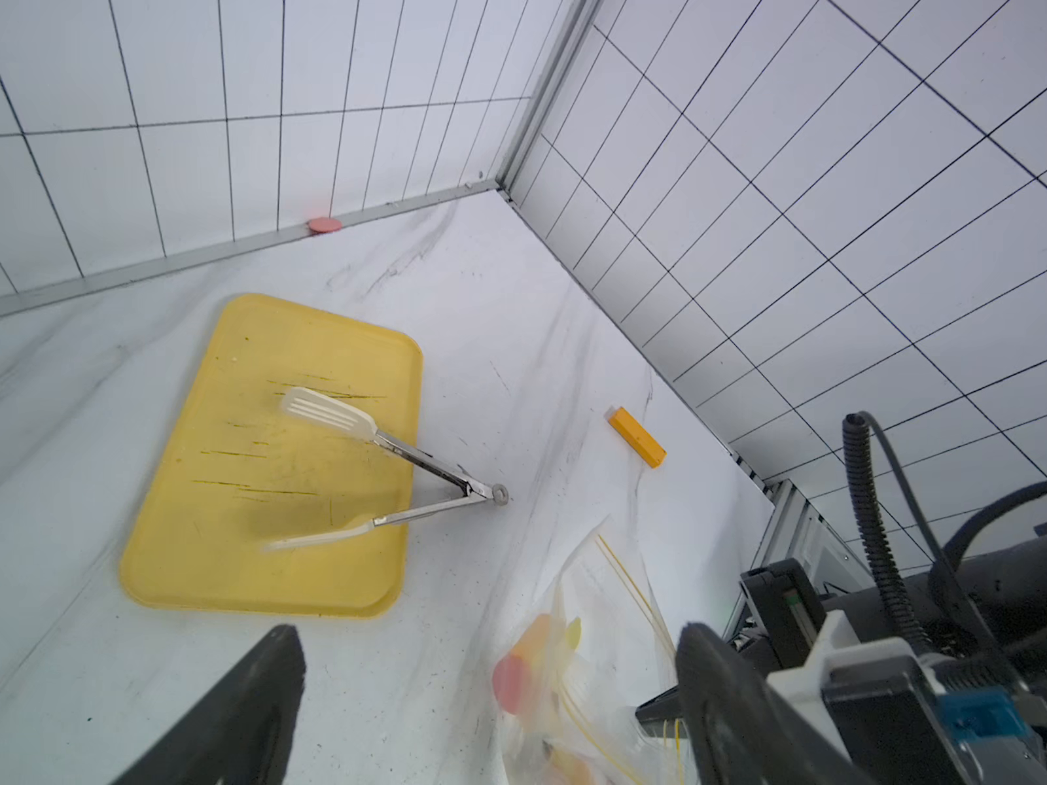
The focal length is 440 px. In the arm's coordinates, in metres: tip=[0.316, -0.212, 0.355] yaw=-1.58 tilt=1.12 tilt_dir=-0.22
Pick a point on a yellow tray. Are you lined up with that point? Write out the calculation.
Yellow tray: at (260, 478)
Where the gripper would land if lowered vertically: (312, 696)
Gap right in the image ≈ -0.079 m
Gap up in the image ≈ 0.157 m
Image right, in the arm's axes = (cos(yaw), sin(yaw)) = (cos(-1.58), sin(-1.58)) = (-0.009, -1.000)
Image up, in the arm's axes = (-sin(yaw), cos(yaw)) = (1.000, -0.009)
Move = gap right × image right + gap up × image up = -0.079 × (-0.009, -1.000) + 0.157 × (1.000, -0.009) = (0.158, 0.078) m
Target = tip + move = (0.316, -0.212) + (0.158, 0.078) = (0.474, -0.134) m
Length of the move = √(0.158² + 0.078²) = 0.176 m
Lined up (within 0.02 m)? 0.176 ≥ 0.02, so no
